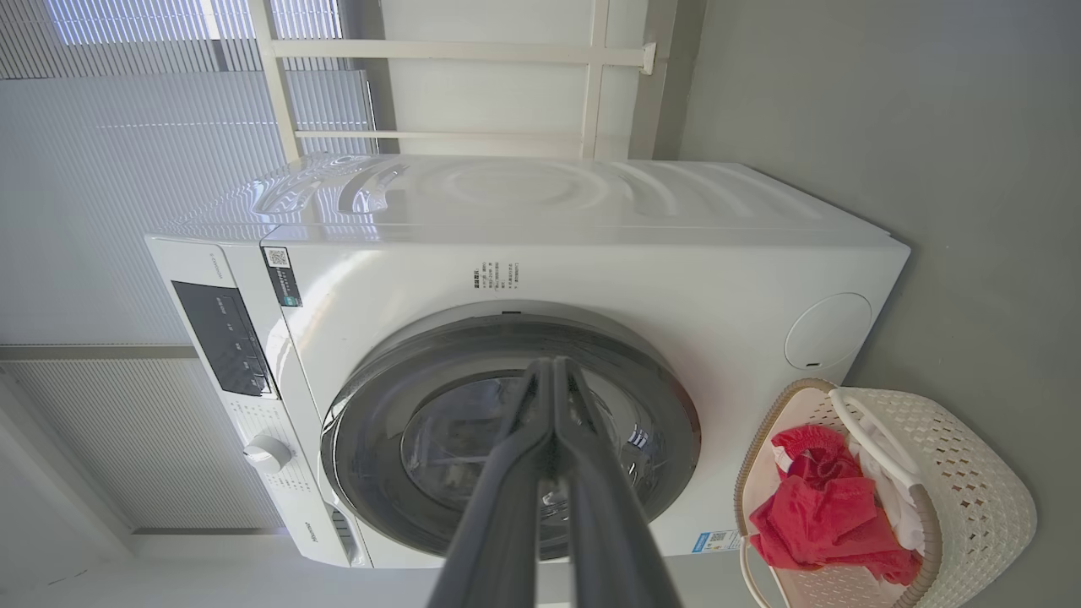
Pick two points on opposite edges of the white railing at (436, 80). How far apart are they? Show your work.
Actual size ≈ 73.7 cm
Opposite edges: (266, 80), (600, 80)
Size in pixels = 600 - 266 = 334 px
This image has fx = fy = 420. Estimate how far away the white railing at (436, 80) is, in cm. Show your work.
Depth = focal length × actual size / size in pixels = 420 × 73.7 / 334 = 92.7 cm
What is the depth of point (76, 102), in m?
0.932
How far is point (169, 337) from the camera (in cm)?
126.0
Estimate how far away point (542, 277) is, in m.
0.398
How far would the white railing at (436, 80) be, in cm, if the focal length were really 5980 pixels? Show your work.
Depth = focal length × actual size / size in pixels = 5980 × 73.7 / 334 = 1319.5 cm
